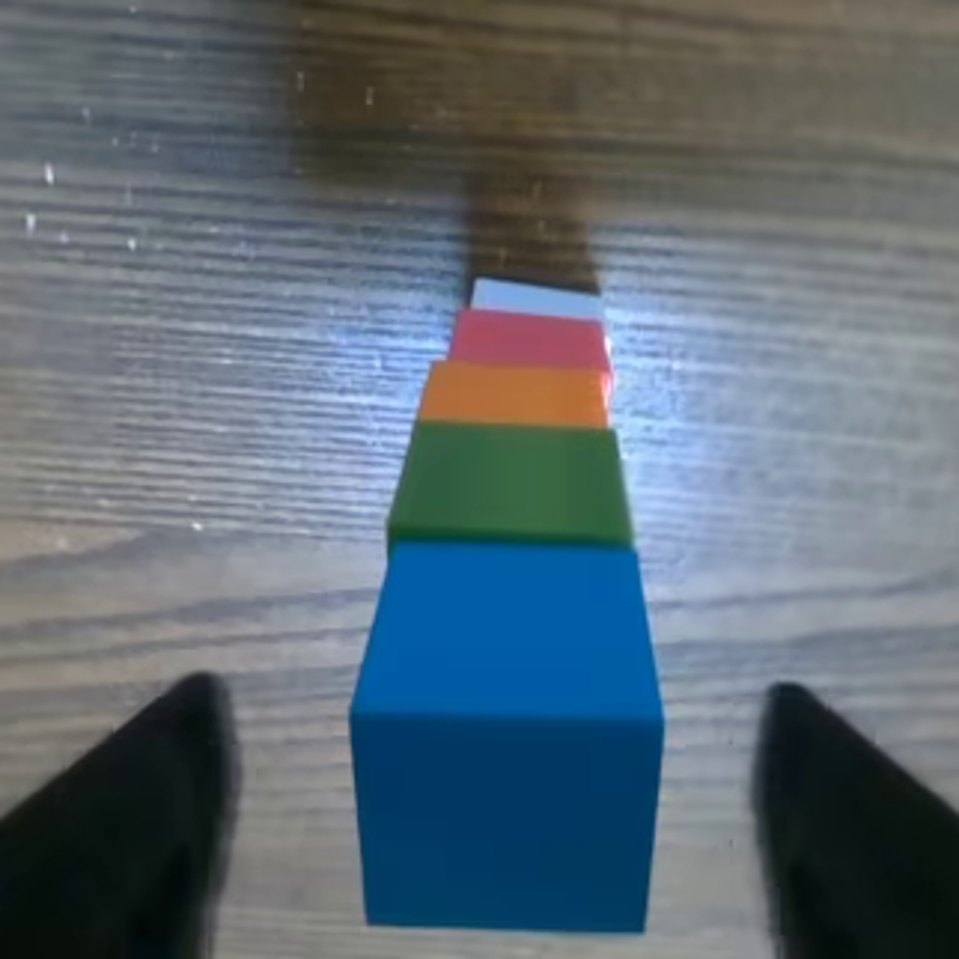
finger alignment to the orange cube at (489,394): Left by 0.1 cm / up by 1.6 cm.
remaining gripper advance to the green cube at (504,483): 2.1 cm.
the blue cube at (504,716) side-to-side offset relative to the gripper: Right by 0.1 cm.
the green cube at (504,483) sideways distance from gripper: Right by 0.1 cm.
